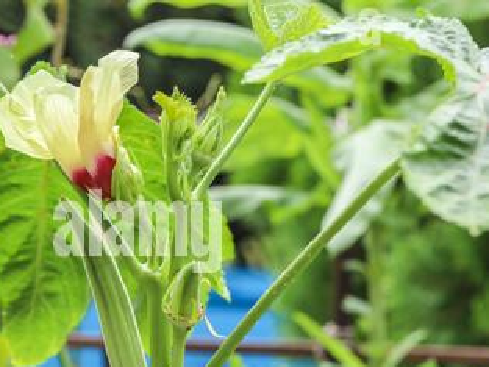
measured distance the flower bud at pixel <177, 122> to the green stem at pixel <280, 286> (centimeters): 11.7
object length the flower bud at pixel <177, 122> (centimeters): 4.3
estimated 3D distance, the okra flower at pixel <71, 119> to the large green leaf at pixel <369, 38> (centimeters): 18.2
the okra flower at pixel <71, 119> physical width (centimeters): 8.4
